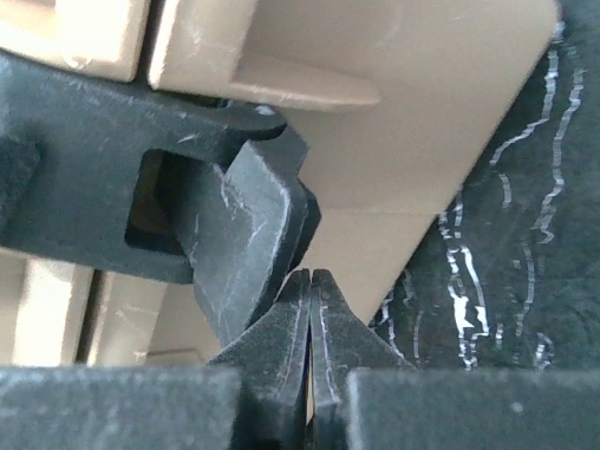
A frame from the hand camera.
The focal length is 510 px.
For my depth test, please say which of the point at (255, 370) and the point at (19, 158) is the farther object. the point at (19, 158)
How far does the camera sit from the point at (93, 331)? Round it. 16 centimetres or so.
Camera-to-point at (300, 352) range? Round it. The camera is 9 centimetres from the point at (300, 352).
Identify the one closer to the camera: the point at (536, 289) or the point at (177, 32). The point at (177, 32) is nearer the lens.
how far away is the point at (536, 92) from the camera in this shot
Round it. Depth: 22 centimetres.
